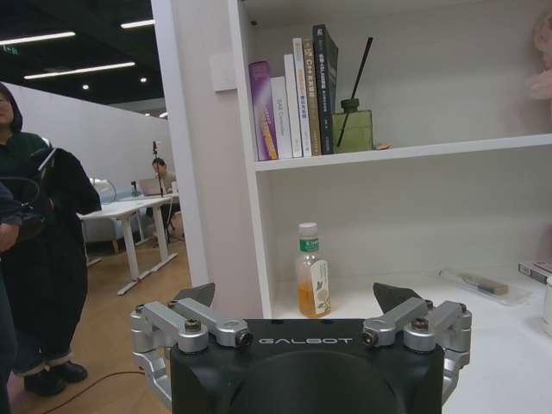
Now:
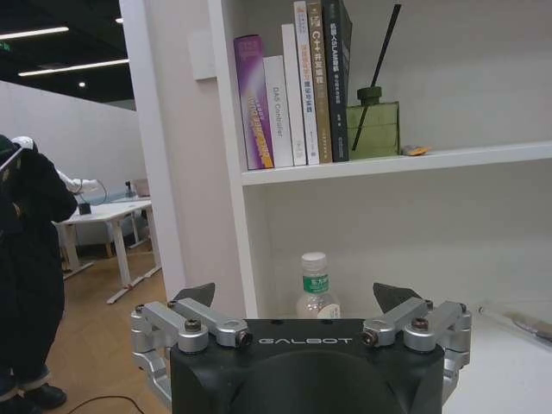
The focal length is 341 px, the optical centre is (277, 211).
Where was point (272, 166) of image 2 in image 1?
[277, 158]
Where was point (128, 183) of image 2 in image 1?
[133, 182]
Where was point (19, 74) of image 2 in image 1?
[25, 77]
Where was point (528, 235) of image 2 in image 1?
[478, 214]
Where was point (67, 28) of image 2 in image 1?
[74, 33]
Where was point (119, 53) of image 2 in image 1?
[123, 58]
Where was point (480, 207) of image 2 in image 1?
[440, 192]
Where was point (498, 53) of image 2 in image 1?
[451, 71]
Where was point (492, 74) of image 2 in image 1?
[446, 88]
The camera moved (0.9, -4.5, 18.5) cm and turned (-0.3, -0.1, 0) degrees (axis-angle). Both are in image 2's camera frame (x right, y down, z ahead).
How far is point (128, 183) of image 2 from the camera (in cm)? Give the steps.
Match in image 1: (133, 182)
Lens distortion: small
Without the rotation = (133, 182) rotated by (0.3, 0.1, 0) degrees = (134, 180)
Shift in x = 134 − 128 = 6 px, too small to triangulate
Estimated depth ≈ 455.0 cm
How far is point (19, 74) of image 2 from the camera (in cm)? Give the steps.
Match in image 1: (25, 77)
Lens distortion: small
Without the rotation = (25, 77) rotated by (0.3, 0.1, 0) degrees = (25, 75)
Shift in x = 25 − 19 = 6 px, too small to triangulate
Estimated depth ≈ 531.8 cm
